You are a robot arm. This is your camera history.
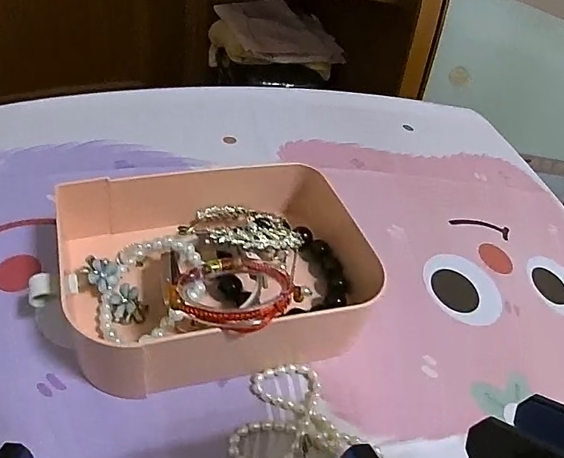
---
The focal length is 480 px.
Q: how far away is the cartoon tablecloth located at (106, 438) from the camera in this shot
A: approx. 20.7 centimetres
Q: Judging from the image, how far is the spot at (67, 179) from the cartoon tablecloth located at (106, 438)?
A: approx. 22.3 centimetres
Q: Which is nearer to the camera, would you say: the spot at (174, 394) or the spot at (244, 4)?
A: the spot at (174, 394)
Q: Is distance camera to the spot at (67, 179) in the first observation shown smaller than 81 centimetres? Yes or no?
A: yes
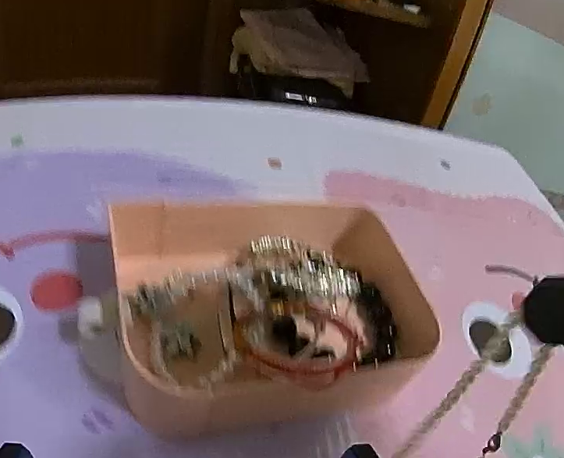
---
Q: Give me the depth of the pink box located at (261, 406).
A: approx. 21.6 centimetres
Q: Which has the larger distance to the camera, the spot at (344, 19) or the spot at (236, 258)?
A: the spot at (344, 19)
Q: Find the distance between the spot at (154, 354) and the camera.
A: approx. 24.2 centimetres
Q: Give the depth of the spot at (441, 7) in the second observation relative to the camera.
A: approx. 88.7 centimetres
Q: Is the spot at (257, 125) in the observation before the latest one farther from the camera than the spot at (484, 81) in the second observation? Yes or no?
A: no
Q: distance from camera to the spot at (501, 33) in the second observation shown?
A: approx. 88.3 centimetres
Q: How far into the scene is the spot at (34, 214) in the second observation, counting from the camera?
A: approx. 31.1 centimetres
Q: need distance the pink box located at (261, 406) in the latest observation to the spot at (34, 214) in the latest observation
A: approx. 21.5 centimetres
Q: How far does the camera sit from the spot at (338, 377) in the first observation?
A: approx. 26.0 centimetres
